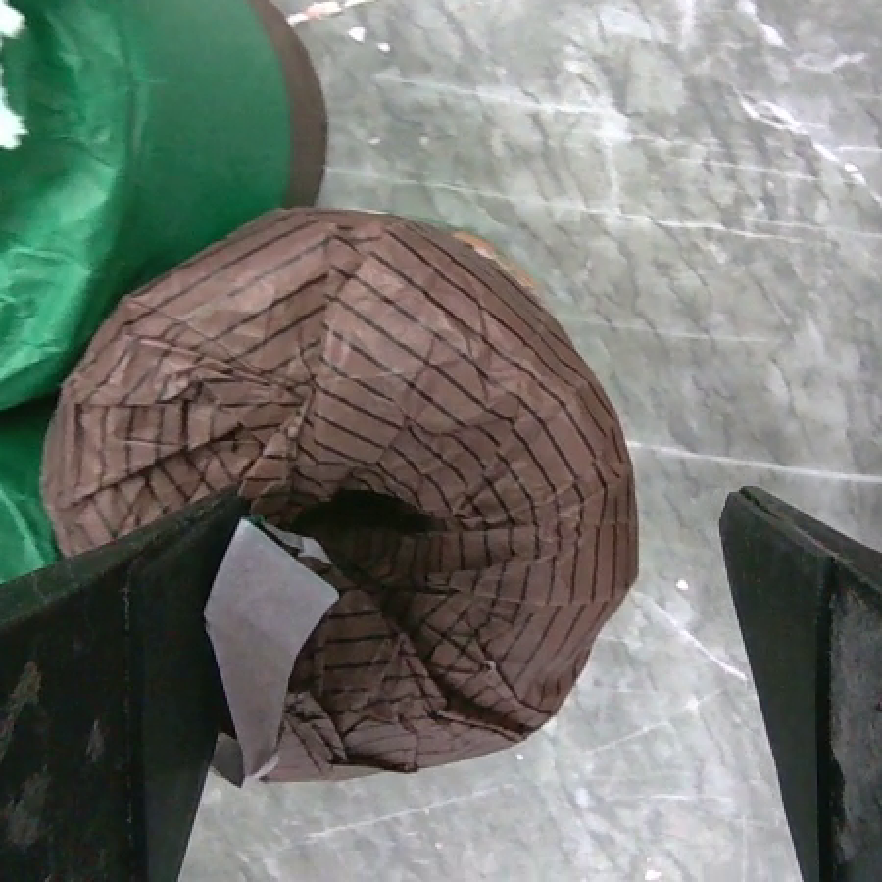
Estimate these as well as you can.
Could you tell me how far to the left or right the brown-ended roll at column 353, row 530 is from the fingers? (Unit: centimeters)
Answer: left: 2.9 cm
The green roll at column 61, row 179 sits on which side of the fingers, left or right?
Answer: left
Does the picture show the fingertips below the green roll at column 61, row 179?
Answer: yes
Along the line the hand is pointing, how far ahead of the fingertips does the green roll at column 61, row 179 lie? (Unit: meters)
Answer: 0.024 m
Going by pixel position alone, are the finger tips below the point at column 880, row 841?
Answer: no
